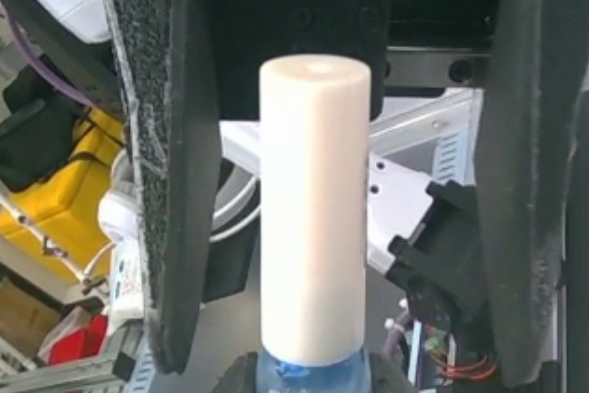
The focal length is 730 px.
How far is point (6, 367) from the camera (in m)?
2.537
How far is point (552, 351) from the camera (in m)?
0.546
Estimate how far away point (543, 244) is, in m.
0.119
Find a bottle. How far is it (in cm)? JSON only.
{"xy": [312, 369], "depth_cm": 11.3}
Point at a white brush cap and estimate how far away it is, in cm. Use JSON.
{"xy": [315, 95], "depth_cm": 9.5}
